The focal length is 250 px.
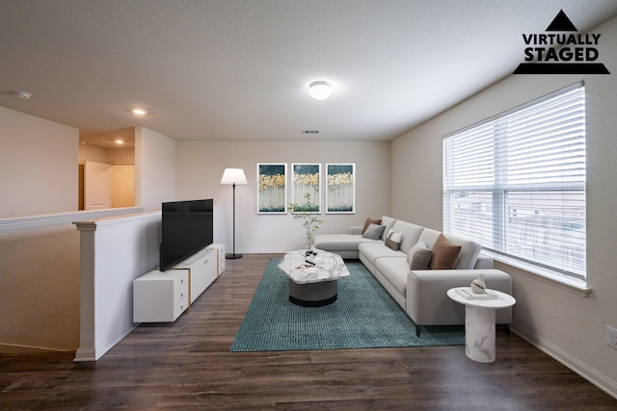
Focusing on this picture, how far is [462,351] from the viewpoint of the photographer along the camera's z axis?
7.20 feet

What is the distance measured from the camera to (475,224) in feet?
10.8

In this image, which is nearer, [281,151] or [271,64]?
[271,64]

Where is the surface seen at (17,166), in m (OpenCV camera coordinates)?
(-4.21, -0.56, 3.67)

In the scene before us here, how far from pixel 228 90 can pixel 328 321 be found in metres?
2.86

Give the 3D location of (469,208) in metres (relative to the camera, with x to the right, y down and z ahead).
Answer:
(2.17, 0.04, 3.42)

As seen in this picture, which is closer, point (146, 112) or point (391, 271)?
point (391, 271)

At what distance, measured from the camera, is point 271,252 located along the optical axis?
591cm

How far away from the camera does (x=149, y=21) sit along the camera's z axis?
1.80 meters

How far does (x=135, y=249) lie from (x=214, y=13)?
235cm

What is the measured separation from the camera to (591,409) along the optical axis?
1594 mm

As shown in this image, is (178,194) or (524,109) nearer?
(524,109)

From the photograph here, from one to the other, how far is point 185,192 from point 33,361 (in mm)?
4076

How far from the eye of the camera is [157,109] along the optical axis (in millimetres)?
3623

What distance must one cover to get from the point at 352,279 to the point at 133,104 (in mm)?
4002

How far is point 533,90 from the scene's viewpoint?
240cm

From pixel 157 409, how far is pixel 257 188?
4620mm

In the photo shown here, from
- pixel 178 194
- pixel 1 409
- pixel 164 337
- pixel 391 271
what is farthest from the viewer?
pixel 178 194

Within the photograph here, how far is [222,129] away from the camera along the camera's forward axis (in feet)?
15.7

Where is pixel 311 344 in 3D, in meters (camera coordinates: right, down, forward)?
(0.03, 1.25, 2.28)

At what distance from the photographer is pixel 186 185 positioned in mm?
5801

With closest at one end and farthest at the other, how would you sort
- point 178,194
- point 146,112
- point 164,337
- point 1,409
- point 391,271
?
point 1,409
point 164,337
point 391,271
point 146,112
point 178,194

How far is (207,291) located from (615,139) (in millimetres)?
4346
